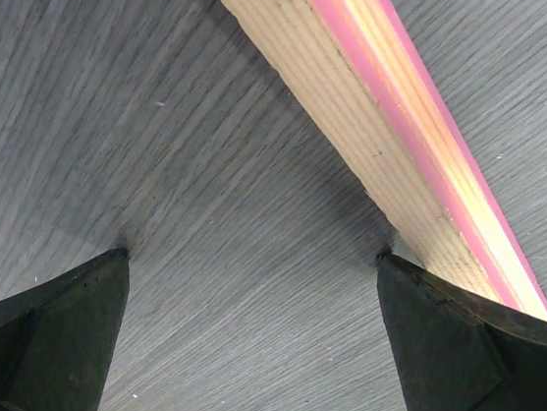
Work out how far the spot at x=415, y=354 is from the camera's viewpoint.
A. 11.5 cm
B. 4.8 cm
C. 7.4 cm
A. 11.5 cm
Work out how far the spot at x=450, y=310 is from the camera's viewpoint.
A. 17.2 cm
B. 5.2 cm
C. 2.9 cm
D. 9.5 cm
D. 9.5 cm
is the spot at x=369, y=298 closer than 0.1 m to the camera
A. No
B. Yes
A. No
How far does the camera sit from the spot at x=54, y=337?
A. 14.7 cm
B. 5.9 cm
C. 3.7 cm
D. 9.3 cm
D. 9.3 cm
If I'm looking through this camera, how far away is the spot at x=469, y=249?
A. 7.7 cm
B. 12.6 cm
B. 12.6 cm
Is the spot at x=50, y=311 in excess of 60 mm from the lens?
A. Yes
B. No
A. Yes
